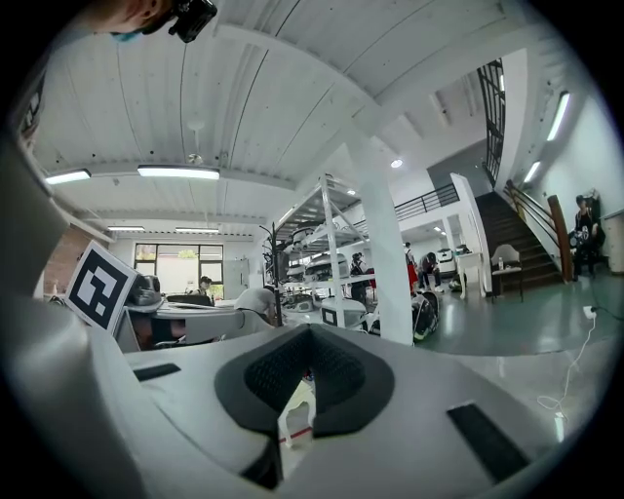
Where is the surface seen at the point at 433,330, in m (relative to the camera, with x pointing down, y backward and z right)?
(0.830, -1.111, 1.233)

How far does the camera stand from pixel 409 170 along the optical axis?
16.911 ft

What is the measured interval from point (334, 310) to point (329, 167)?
1.855m

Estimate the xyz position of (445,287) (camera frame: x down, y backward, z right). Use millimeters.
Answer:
(838, -2492, 2922)

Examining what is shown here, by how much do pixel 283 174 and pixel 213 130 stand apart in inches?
50.45

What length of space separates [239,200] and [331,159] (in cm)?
213.1

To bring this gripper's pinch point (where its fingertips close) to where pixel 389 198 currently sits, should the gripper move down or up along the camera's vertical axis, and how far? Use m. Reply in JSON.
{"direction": "up", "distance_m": 0.534}

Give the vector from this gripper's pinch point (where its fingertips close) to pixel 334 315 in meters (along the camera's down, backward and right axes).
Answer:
(0.478, -0.995, 0.198)

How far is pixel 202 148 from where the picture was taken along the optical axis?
4.790 ft

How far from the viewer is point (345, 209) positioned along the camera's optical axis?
167.3cm

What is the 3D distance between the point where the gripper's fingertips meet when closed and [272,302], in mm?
1640

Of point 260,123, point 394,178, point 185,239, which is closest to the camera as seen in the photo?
point 260,123

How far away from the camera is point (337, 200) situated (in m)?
1.467

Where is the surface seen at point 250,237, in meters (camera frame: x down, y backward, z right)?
(-0.407, -5.051, -2.186)

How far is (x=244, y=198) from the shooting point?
9.385 feet

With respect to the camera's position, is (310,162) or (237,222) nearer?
(310,162)

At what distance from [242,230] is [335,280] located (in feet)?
14.612

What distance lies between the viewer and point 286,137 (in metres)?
1.603

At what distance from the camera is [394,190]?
19.239ft

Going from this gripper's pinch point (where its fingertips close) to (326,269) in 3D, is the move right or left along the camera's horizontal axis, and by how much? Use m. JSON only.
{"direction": "right", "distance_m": 0.150}

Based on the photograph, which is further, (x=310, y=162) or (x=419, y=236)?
(x=419, y=236)

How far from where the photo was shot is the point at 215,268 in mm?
4429

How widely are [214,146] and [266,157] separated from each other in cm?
74.1

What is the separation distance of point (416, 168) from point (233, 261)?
809.0 cm

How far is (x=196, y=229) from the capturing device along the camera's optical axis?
3.247 m

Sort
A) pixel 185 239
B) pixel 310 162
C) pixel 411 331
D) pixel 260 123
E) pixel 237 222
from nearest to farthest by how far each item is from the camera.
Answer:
pixel 411 331, pixel 260 123, pixel 310 162, pixel 237 222, pixel 185 239

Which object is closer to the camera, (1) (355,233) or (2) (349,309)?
(2) (349,309)
